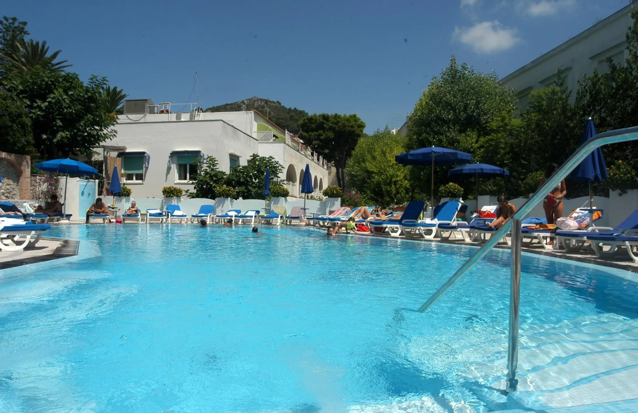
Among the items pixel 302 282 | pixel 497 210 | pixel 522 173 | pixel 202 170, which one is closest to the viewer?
pixel 302 282

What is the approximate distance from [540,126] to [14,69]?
31.9 metres

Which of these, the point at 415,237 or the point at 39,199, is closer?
the point at 415,237

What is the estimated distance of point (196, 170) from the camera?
2488 cm

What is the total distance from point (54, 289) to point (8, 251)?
2752 mm

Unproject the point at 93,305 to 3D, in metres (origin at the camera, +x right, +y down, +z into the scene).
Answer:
(-2.53, 1.11, 4.73)

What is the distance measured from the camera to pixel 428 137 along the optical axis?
67.4 ft

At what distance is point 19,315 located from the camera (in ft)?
13.9

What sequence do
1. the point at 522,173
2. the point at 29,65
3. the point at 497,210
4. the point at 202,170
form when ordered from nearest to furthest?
the point at 497,210
the point at 522,173
the point at 202,170
the point at 29,65

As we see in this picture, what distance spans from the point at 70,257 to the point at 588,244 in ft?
33.7

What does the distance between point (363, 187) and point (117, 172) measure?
55.6 ft

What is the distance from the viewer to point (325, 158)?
54000 mm

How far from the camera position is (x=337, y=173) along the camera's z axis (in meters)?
55.3

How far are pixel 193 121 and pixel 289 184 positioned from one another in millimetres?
9016

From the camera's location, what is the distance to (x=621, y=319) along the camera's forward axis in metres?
4.20

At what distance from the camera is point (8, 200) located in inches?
676

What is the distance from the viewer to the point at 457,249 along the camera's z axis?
9.83 meters

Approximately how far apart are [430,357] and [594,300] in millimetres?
2828

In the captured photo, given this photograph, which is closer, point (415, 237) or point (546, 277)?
point (546, 277)

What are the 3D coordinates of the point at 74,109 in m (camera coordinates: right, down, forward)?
(-12.86, -5.08, 22.16)

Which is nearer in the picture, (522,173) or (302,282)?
(302,282)

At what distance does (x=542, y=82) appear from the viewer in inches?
838

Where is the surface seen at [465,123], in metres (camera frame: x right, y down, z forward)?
(7.04, -4.00, 20.22)
